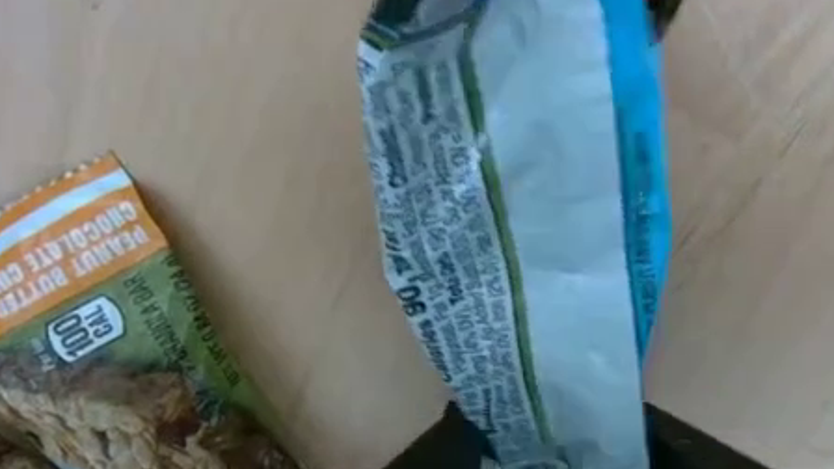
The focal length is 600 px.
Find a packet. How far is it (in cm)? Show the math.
Pixel: (80, 347)
Edge pixels: (30, 440), (211, 330)
Apparent span = √((211 − 30)² + (440 − 330)²) = 212 px
True span ≈ 3.5 cm
Depth = focal length × true span ÷ apparent span = 600 × 3.5 ÷ 212 = 9.9 cm
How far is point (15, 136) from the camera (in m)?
0.093
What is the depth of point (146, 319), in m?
0.095
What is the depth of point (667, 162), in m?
0.096
